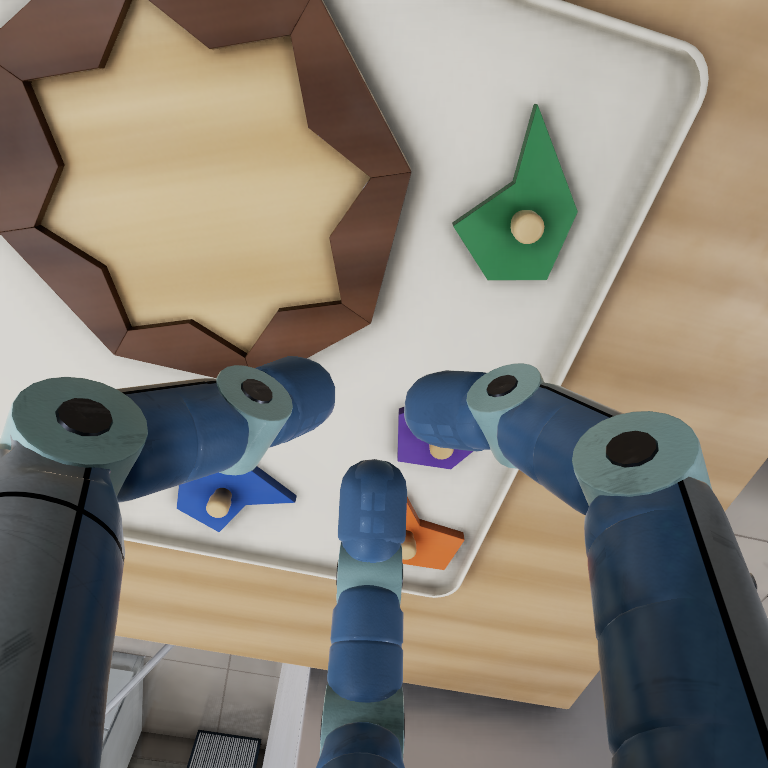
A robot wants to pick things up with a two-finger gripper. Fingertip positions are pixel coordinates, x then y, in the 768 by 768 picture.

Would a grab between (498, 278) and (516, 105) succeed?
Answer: No

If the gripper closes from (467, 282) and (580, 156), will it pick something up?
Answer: Yes

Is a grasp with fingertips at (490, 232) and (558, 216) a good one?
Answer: Yes

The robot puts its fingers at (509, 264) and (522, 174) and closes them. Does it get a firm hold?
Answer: Yes

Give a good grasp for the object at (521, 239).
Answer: [[493, 245], [555, 196]]

